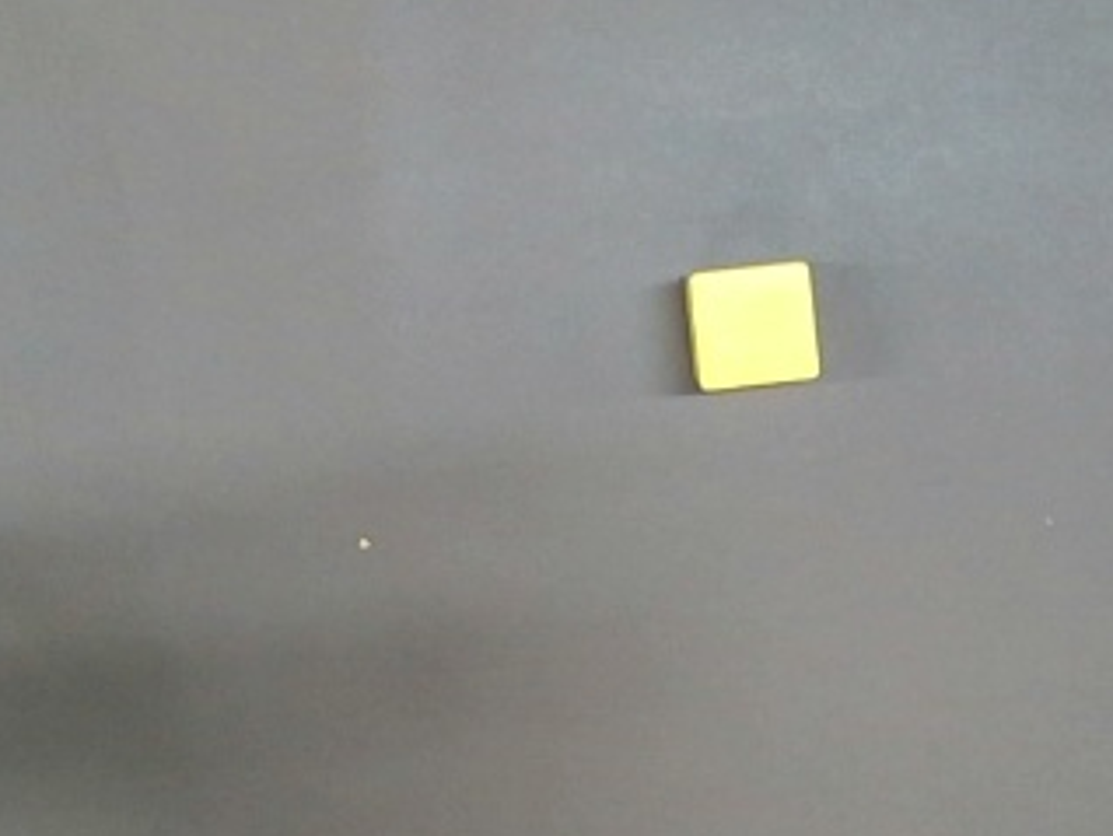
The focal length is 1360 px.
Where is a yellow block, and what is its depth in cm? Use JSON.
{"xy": [747, 313], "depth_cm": 57.2}
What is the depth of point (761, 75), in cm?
59.6
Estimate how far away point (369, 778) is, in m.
0.632
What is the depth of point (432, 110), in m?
0.601
